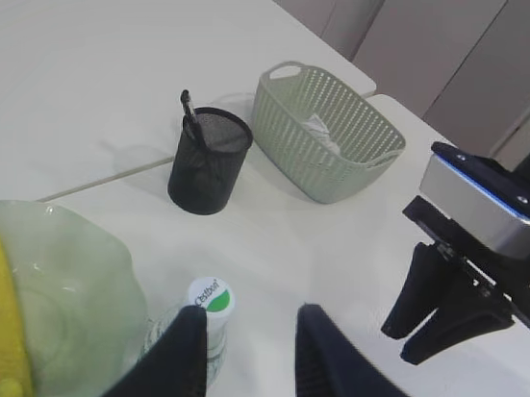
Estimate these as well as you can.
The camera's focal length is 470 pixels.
### Is the breadth of the basket smaller than 9 centimetres? Reply YES or NO.
NO

### From this vantage point, how far off is the basket? Roughly is fine.
72 centimetres

### Could you tell me how far apart the basket at (370, 143) and the wavy green plate at (84, 310) really are? Roughly is fine.
48 centimetres

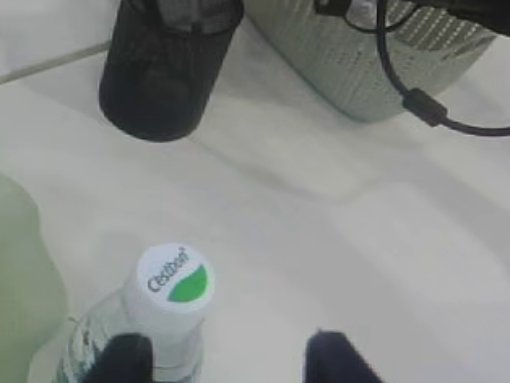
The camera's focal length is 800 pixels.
### Is the breadth of the bottle cap smaller than 7 centimetres? Reply YES or NO.
YES

### From this vantage point, how far off is the bottle cap? Roughly is fine.
29 centimetres

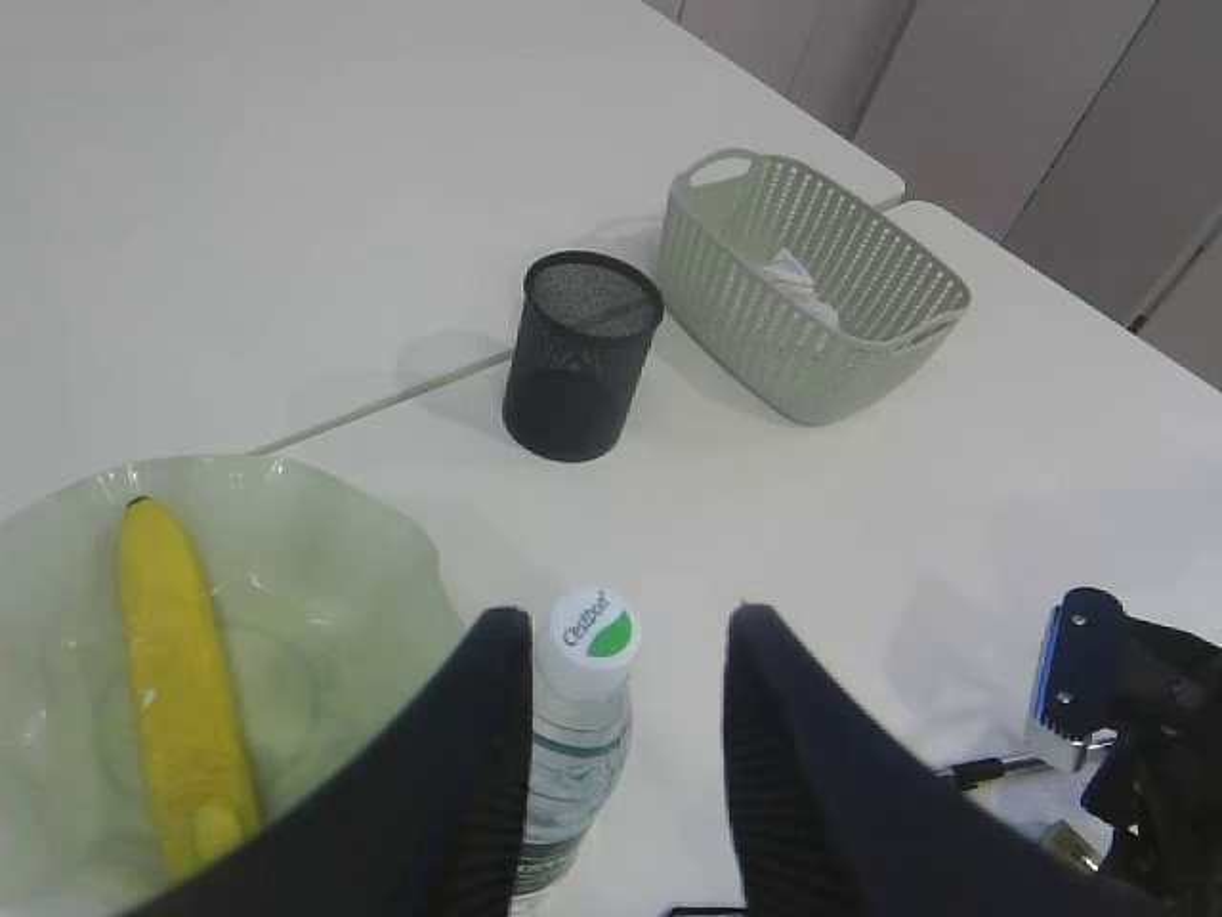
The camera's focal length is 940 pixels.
### From this vantage point, how far off is the basket? Roughly is fine.
71 centimetres

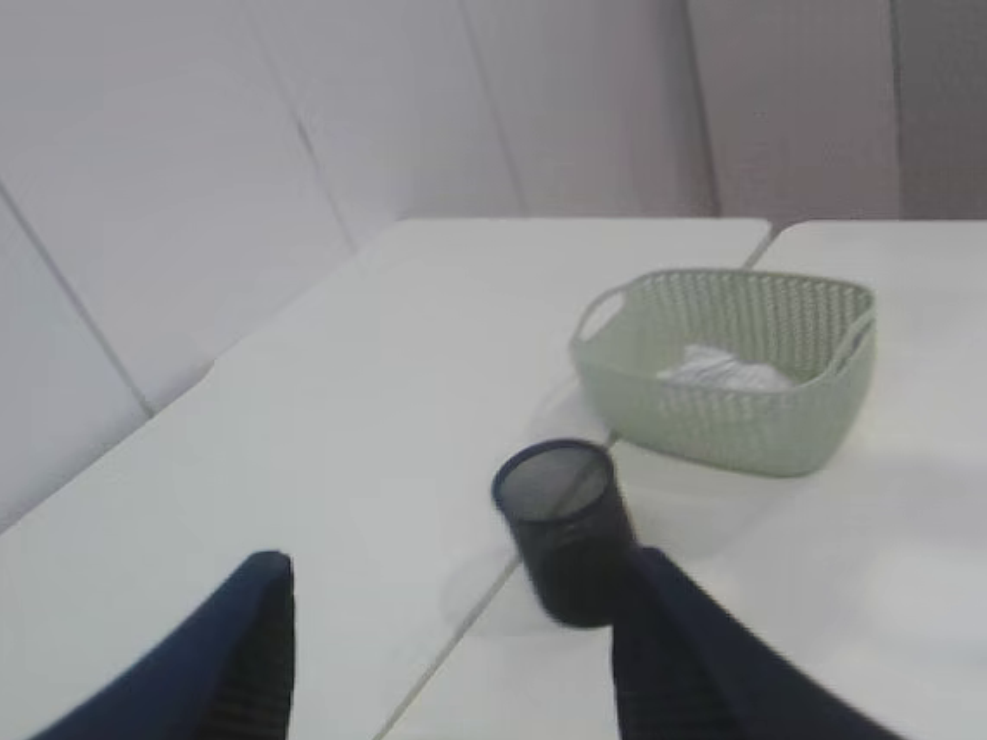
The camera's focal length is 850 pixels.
### From this vantage point, how far off is the basket at (799, 324)? Roughly is fine.
69 centimetres

